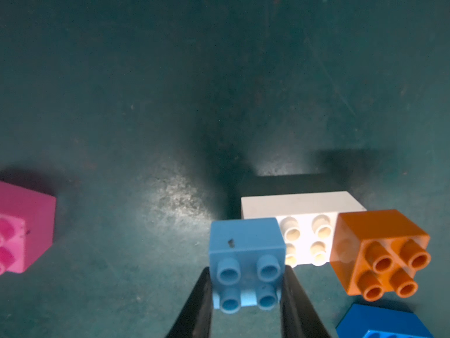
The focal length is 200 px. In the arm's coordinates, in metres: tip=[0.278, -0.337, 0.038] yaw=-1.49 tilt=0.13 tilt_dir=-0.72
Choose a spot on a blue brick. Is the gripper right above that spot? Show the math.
Blue brick: at (246, 243)
Where the gripper would land: (245, 282)
Gap right in the image ~ -0.001 m
Gap up in the image ~ 0.027 m
Image right, in the arm's axes = (cos(yaw), sin(yaw)) = (cos(-1.49), sin(-1.49)) = (0.081, -0.997)
Image up, in the arm's axes = (-sin(yaw), cos(yaw)) = (0.997, 0.081)
Move = gap right * image right + gap up * image up = -0.001 * (0.081, -0.997) + 0.027 * (0.997, 0.081) = (0.027, 0.003) m
Target = tip + move = (0.278, -0.337) + (0.027, 0.003) = (0.305, -0.334) m
Length of the move = sqrt(0.027**2 + 0.003**2) = 0.027 m
Lined up (within 0.02 m)? 0.027 >= 0.02, so no
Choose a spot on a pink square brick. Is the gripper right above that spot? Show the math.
Pink square brick: at (16, 240)
Where the gripper would land: (245, 282)
Gap right in the image ~ -0.104 m
Gap up in the image ~ 0.022 m
Image right, in the arm's axes = (cos(yaw), sin(yaw)) = (cos(-1.49), sin(-1.49)) = (0.081, -0.997)
Image up, in the arm's axes = (-sin(yaw), cos(yaw)) = (0.997, 0.081)
Move = gap right * image right + gap up * image up = -0.104 * (0.081, -0.997) + 0.022 * (0.997, 0.081) = (0.014, 0.105) m
Target = tip + move = (0.278, -0.337) + (0.014, 0.105) = (0.292, -0.232) m
Length of the move = sqrt(0.014**2 + 0.105**2) = 0.106 m
Lined up (within 0.02 m)? 0.106 >= 0.02, so no
